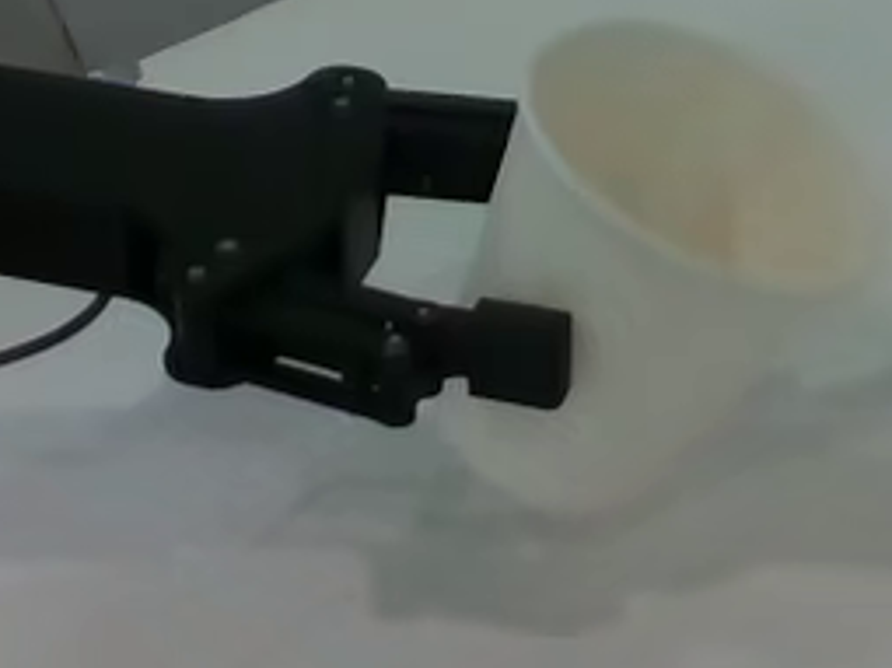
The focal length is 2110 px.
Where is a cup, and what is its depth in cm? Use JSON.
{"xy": [683, 204], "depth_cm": 44.2}
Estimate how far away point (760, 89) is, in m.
0.447
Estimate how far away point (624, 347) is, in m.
0.406
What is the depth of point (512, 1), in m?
0.738
